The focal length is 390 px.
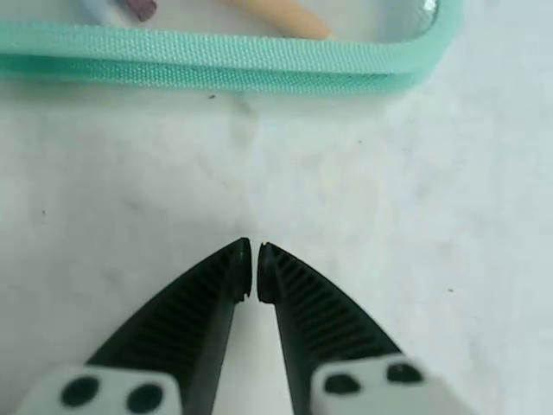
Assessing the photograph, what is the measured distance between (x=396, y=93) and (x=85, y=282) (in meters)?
0.155

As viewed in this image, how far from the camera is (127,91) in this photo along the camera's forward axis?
0.168m

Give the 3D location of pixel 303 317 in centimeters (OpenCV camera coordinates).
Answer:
(0.5, 2.9, 10.1)

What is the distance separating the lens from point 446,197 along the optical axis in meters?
0.175

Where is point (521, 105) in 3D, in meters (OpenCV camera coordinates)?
(0.110, -0.048, 0.182)

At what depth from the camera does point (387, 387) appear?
77 millimetres

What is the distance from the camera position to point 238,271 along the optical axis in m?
0.127

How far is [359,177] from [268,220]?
45 mm

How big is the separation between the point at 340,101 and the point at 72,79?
0.370 feet

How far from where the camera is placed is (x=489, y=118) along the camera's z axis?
180 millimetres

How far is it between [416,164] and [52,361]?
172 millimetres

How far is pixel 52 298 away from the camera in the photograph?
0.515ft

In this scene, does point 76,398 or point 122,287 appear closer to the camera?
point 76,398

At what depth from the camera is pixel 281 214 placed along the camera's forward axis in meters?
0.168

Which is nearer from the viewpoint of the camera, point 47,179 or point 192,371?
point 192,371

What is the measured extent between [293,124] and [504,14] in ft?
0.366

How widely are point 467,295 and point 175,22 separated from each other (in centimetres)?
17.5

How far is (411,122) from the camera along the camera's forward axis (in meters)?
0.177

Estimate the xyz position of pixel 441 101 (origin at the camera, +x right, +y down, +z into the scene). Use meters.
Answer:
(0.071, -0.049, 0.179)

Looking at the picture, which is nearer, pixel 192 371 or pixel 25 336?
pixel 192 371

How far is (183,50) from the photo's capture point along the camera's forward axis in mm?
148
